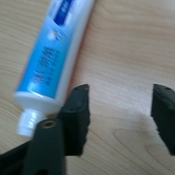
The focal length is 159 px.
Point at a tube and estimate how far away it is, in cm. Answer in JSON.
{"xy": [52, 57], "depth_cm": 12.2}
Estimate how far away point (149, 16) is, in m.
0.17
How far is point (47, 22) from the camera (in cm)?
13.7
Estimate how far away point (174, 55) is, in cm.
15.3
